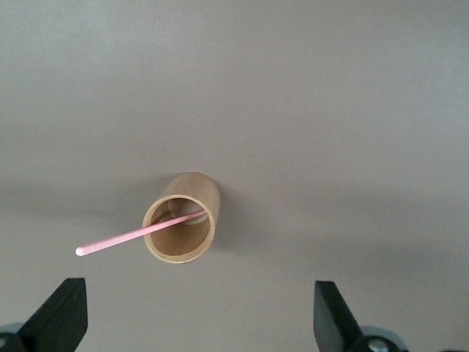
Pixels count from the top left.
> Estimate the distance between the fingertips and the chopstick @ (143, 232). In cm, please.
about 26.9 cm
